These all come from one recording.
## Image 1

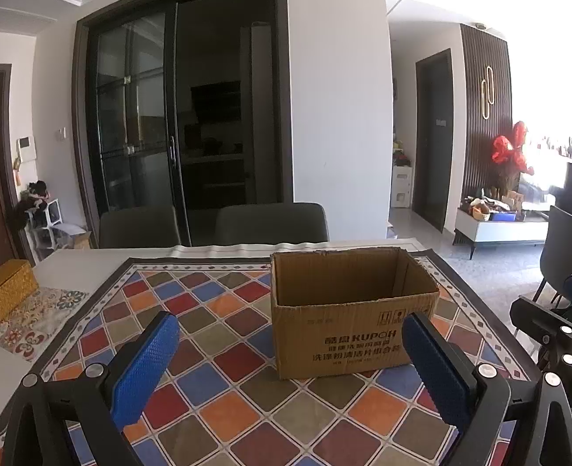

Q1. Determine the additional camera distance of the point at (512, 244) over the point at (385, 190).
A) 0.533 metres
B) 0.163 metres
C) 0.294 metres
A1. A)

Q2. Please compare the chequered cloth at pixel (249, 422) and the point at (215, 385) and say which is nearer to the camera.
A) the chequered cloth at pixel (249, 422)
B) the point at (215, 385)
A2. A)

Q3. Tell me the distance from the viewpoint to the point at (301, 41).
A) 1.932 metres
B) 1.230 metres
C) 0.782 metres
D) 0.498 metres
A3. B)

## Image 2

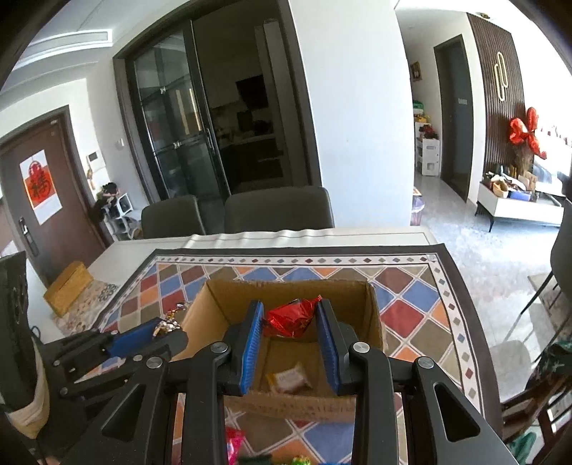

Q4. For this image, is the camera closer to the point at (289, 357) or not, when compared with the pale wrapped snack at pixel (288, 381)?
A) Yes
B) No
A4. B)

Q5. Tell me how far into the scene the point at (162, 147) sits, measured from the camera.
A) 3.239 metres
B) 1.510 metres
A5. B)

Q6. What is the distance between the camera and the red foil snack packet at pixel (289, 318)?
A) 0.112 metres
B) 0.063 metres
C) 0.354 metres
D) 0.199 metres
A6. A)

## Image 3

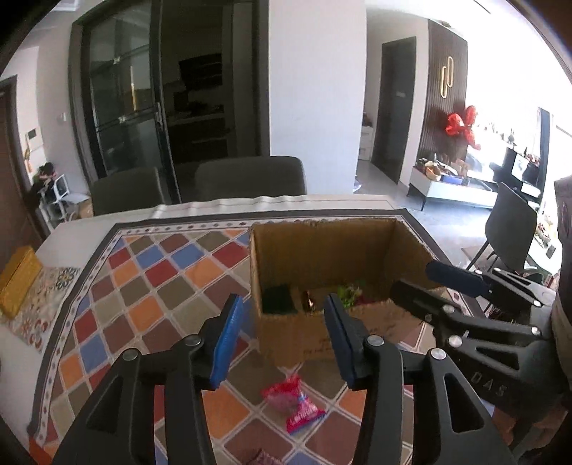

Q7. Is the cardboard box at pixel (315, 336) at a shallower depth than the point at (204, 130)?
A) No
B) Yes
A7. B)

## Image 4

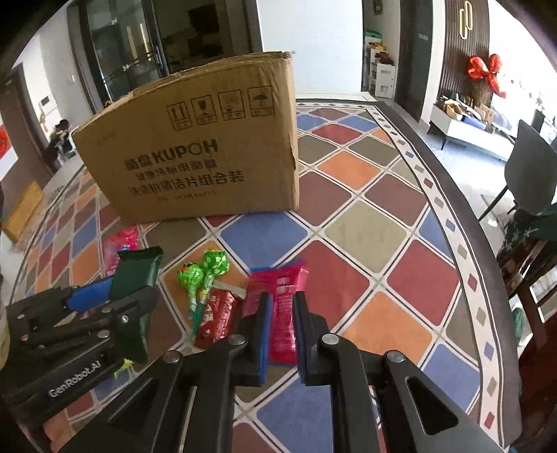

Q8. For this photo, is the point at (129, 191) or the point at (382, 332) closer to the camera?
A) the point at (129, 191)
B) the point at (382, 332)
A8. B)

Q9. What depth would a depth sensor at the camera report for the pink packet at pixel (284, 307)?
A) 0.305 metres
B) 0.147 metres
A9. B)

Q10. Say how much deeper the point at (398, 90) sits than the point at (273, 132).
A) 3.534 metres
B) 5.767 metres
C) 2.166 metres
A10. C)

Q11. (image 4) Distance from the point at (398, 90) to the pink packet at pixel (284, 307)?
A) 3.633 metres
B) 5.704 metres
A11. A)

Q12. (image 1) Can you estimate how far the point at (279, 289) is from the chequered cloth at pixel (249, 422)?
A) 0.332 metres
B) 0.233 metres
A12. B)

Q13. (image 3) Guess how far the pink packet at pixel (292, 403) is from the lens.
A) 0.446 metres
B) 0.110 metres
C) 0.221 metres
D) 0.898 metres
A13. C)

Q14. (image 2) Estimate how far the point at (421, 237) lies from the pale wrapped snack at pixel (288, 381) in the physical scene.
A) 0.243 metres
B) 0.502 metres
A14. B)

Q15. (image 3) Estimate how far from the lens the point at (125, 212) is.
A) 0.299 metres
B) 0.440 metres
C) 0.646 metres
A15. C)

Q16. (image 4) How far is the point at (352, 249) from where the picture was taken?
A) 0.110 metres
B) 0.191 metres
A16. B)

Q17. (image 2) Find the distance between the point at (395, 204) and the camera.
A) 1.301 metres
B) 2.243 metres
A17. A)

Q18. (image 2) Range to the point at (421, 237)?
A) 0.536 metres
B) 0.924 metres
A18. A)

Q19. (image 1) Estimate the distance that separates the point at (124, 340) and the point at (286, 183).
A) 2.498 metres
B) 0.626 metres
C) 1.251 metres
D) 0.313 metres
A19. C)

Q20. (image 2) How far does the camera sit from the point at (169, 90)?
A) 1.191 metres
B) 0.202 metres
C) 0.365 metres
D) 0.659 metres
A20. A)

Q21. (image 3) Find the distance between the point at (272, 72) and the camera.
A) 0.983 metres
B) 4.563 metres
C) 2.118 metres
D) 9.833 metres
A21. A)

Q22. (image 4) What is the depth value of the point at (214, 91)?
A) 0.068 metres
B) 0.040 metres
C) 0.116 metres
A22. C)

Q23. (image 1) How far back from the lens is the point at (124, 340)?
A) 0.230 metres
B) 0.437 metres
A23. B)

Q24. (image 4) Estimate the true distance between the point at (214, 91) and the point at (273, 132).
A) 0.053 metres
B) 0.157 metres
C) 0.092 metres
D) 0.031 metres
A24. A)

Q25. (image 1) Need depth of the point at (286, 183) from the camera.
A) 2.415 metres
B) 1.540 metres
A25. B)

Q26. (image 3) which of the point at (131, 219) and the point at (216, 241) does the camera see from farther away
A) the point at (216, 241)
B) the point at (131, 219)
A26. B)

